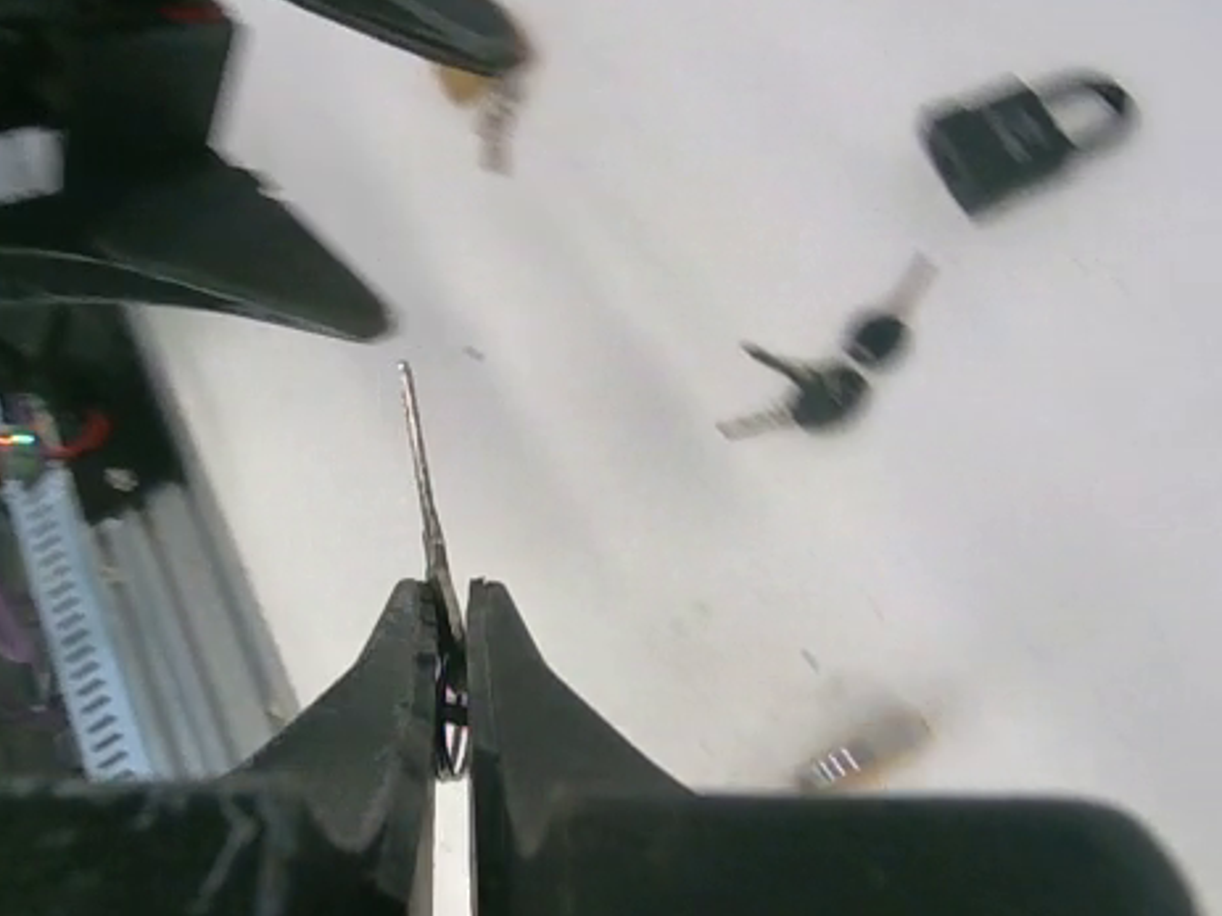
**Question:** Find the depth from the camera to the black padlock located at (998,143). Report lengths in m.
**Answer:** Around 0.483 metres.

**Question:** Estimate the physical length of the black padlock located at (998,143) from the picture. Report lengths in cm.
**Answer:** Around 9.5 centimetres.

